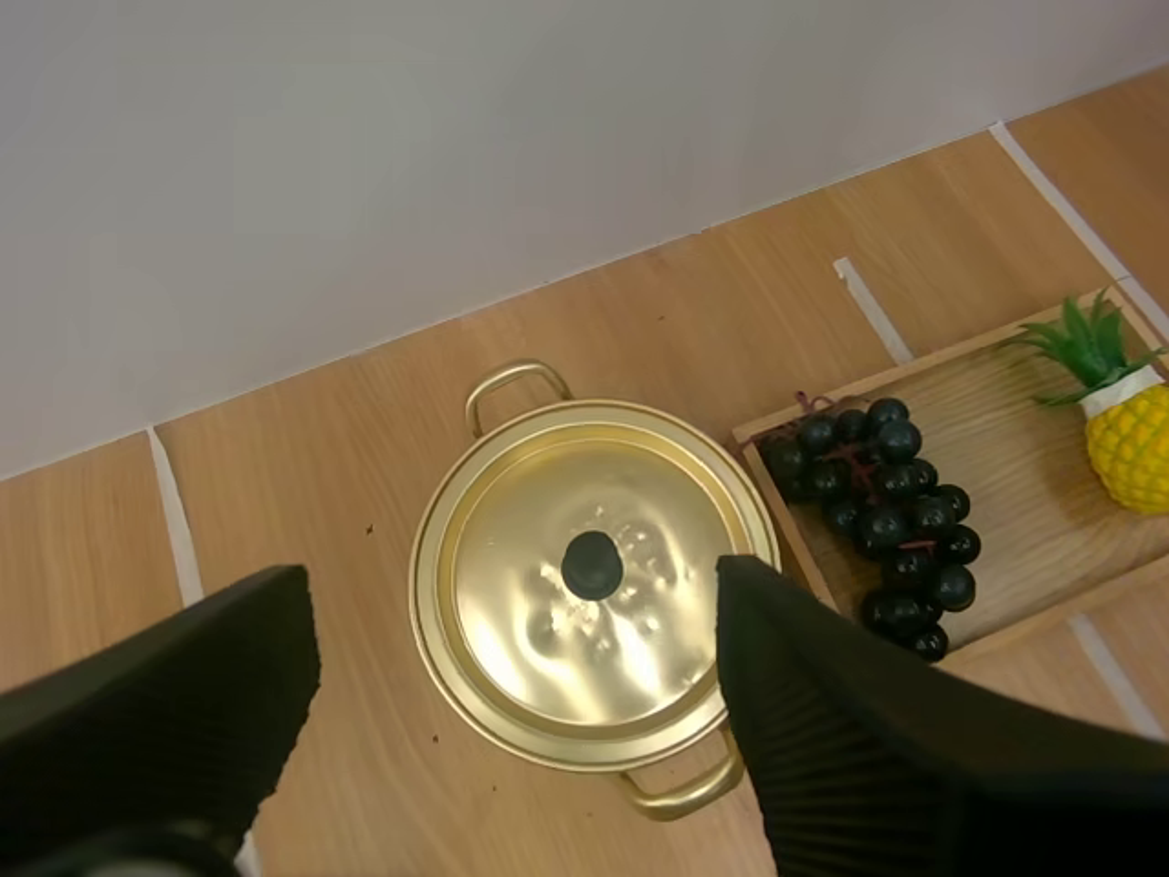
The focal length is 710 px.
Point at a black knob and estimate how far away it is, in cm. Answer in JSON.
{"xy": [590, 565], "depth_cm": 31.1}
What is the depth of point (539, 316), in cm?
47.0
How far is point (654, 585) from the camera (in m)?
0.32
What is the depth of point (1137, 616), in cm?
38.3
